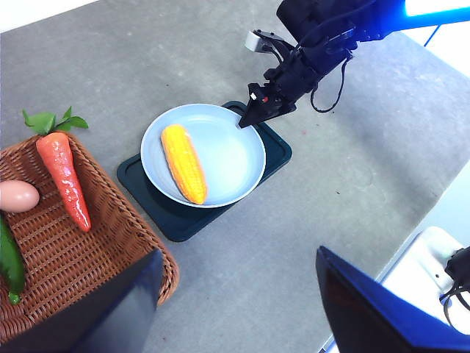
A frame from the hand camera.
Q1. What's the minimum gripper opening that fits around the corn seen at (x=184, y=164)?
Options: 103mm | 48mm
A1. 48mm

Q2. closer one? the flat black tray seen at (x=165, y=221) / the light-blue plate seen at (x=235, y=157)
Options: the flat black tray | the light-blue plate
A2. the flat black tray

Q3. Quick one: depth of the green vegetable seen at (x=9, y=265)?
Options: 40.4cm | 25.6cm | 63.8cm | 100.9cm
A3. 40.4cm

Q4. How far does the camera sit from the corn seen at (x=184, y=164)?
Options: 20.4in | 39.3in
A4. 20.4in

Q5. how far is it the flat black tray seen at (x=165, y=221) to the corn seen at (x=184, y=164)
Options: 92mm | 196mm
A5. 92mm

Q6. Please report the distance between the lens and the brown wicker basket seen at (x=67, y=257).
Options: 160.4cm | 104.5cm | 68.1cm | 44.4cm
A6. 44.4cm

